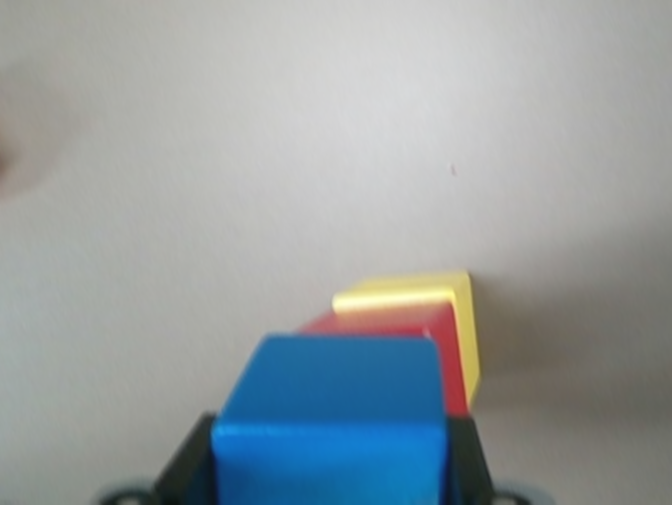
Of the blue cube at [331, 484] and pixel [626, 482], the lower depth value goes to the blue cube at [331, 484].
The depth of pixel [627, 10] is 10.1 inches.
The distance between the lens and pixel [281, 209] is 12.4 inches.
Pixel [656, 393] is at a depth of 10.6 inches.
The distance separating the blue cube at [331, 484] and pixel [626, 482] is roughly 7.6 inches.
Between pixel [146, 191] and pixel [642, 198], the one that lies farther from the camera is pixel [146, 191].
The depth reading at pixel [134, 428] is 13.9 inches.
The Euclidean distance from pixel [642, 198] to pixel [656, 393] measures 3.3 inches.
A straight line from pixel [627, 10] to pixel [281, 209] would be 7.0 inches long.
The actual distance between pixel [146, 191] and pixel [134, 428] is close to 4.9 inches.
